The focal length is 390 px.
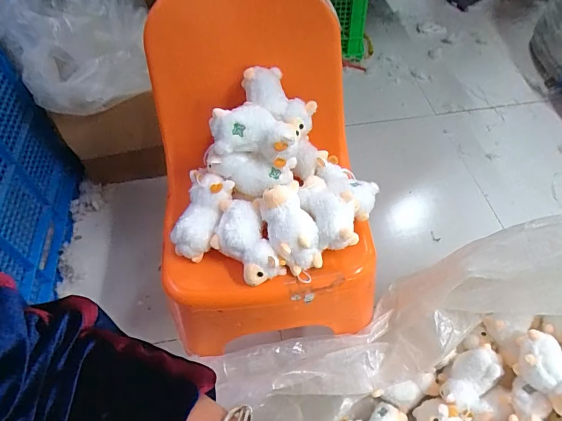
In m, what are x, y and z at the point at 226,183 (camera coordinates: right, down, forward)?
(-0.078, -0.039, 0.559)

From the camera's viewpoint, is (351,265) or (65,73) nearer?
(351,265)

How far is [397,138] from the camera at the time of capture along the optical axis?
117.3 centimetres

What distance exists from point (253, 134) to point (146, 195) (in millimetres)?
568

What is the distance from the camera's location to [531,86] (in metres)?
1.267

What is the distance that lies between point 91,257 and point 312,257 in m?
0.657

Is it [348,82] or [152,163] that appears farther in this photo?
[348,82]

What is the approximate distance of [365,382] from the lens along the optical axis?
63.8cm

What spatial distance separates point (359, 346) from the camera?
2.184ft

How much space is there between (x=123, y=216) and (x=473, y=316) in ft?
2.696

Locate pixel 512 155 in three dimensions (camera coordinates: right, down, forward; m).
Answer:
(0.679, -0.161, 1.117)

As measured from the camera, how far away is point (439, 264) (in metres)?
0.637

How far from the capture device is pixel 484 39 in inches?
57.57

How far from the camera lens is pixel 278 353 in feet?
2.138

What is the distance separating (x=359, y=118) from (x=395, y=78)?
11.51 inches

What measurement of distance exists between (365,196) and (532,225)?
24.8 centimetres

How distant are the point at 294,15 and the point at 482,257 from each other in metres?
0.446

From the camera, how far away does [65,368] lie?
0.273m

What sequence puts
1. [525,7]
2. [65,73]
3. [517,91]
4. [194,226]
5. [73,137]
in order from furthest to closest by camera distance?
1. [525,7]
2. [517,91]
3. [73,137]
4. [65,73]
5. [194,226]

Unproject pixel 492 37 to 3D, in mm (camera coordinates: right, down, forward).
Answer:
(814, -666, 1472)

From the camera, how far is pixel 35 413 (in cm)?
27.2

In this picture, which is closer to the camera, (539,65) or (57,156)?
(57,156)

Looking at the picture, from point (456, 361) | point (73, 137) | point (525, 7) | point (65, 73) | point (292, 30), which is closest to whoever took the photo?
point (292, 30)
